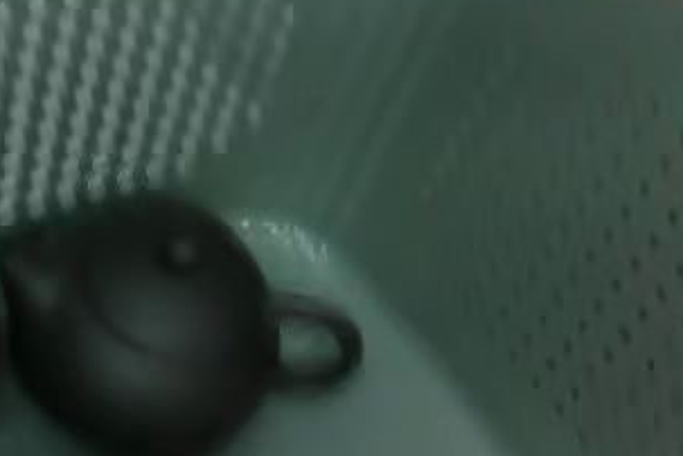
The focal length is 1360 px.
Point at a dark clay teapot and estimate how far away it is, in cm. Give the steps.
Pixel: (145, 319)
Edges: (109, 207), (234, 434)
Size in pixels = sqrt((234 - 109)^2 + (434 - 207)^2) = 259 px
Actual size ≈ 7.1 cm
Depth = focal length * actual size / size in pixels = 1360 * 7.1 / 259 = 37.3 cm
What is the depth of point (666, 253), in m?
0.337
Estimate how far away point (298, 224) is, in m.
0.446
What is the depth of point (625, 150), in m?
0.338
